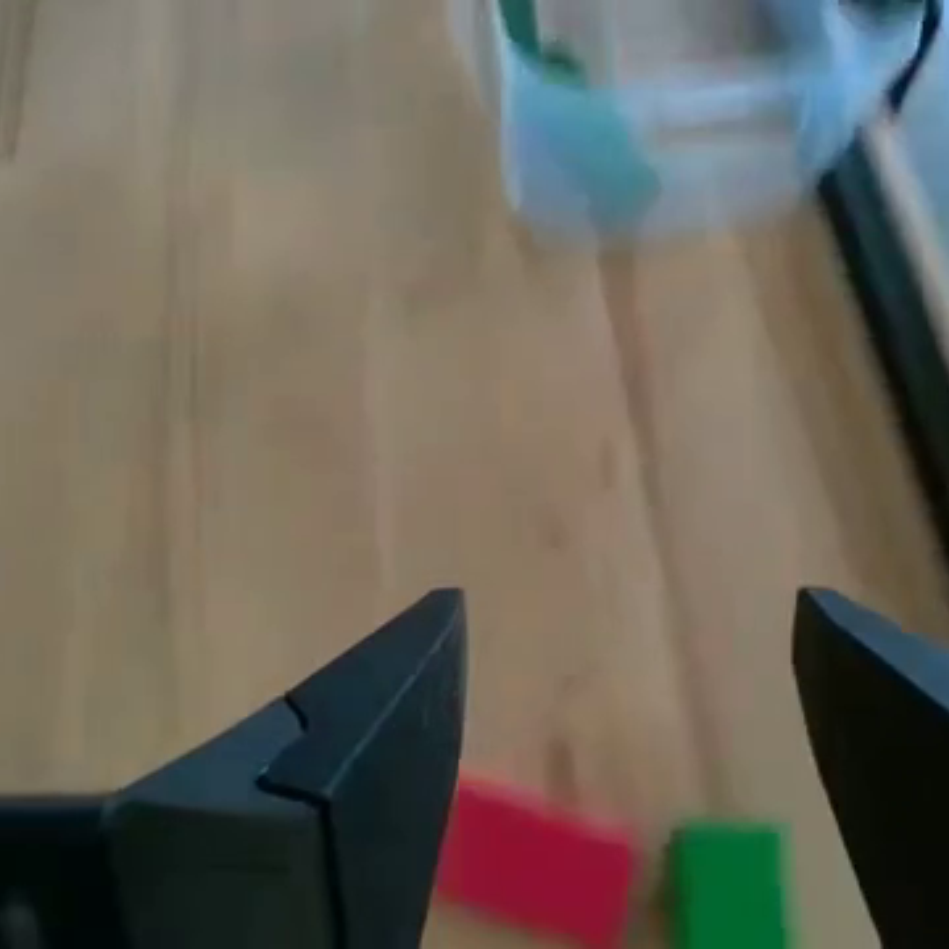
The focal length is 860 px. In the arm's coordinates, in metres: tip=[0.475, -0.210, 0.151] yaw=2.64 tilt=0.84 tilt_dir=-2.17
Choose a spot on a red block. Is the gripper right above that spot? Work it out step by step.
Red block: pixel (531, 852)
Spot straight below the gripper: (533, 785)
Gap right in the image ~ -0.001 m
Gap up in the image ~ -0.019 m
Image right, in the arm's axes = (cos(yaw), sin(yaw)) = (cos(2.64), sin(2.64)) = (-0.877, 0.481)
Image up, in the arm's axes = (-sin(yaw), cos(yaw)) = (-0.481, -0.877)
Move = gap right * image right + gap up * image up = -0.001 * (-0.877, 0.481) + (-0.019) * (-0.481, -0.877) = (0.010, 0.016) m
Goal = tip + move = (0.475, -0.210) + (0.010, 0.016) = (0.485, -0.194) m
Length of the move = sqrt(0.010**2 + 0.016**2) = 0.019 m
Lined up (within 0.02 m)? 0.019 < 0.02, so yes
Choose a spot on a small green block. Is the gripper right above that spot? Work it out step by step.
Small green block: pixel (726, 873)
Spot straight below the gripper: (533, 785)
Gap right in the image ~ 0.049 m
Gap up in the image ~ -0.023 m
Image right, in the arm's axes = (cos(yaw), sin(yaw)) = (cos(2.64), sin(2.64)) = (-0.877, 0.481)
Image up, in the arm's axes = (-sin(yaw), cos(yaw)) = (-0.481, -0.877)
Move = gap right * image right + gap up * image up = 0.049 * (-0.877, 0.481) + (-0.023) * (-0.481, -0.877) = (-0.032, 0.044) m
Goal = tip + move = (0.475, -0.210) + (-0.032, 0.044) = (0.443, -0.166) m
Length of the move = sqrt((-0.032)**2 + 0.044**2) = 0.054 m
Lined up (within 0.02 m)? 0.054 >= 0.02, so no
